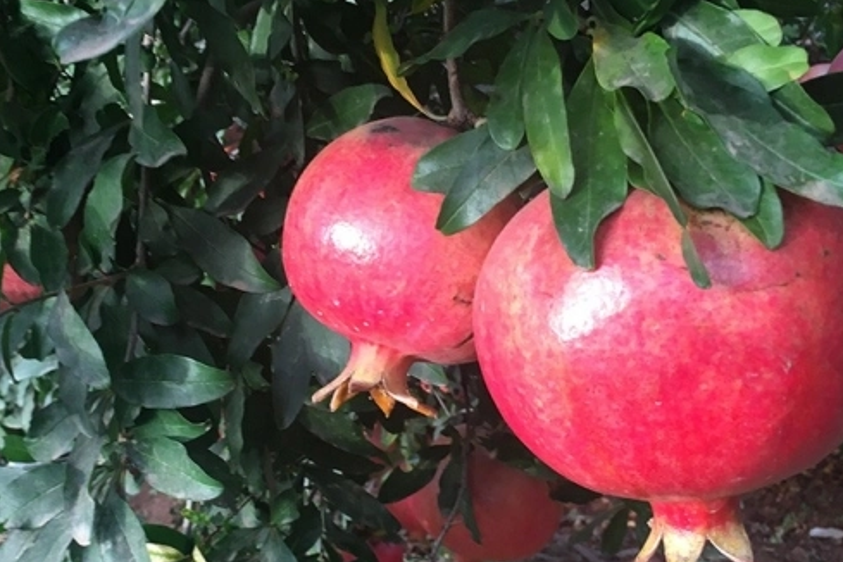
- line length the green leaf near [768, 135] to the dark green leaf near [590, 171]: 0.041 metres.
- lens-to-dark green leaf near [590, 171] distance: 0.323 metres.
